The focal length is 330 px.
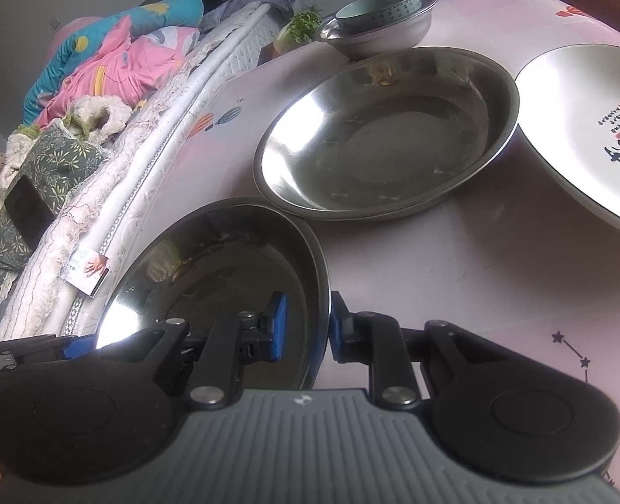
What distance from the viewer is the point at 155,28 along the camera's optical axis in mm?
887

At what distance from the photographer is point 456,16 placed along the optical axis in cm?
32.8

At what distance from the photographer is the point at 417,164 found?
0.691 ft

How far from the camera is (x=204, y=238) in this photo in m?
0.211

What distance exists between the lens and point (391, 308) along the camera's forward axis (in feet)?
0.548

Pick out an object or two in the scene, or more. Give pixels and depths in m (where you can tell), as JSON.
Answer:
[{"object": "white plate", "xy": [594, 131]}, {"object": "patterned bowl", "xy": [380, 10], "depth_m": 0.286}]

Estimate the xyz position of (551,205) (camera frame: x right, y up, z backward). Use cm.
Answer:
(13.9, 2.3, -14.9)

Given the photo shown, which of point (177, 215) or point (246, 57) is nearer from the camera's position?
point (177, 215)

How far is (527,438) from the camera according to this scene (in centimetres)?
4.1

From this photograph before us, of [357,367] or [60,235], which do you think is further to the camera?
[60,235]

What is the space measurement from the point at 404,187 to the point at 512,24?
0.292 meters

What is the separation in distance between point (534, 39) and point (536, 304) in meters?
0.293

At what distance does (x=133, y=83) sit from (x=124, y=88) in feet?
0.103

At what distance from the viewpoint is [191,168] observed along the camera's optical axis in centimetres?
38.7

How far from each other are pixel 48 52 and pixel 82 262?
149.5 centimetres

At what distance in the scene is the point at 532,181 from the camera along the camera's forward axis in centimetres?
16.3

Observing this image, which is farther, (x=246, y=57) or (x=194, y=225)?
(x=246, y=57)

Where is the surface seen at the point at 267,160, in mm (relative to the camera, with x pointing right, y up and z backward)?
(-33, 70, -243)
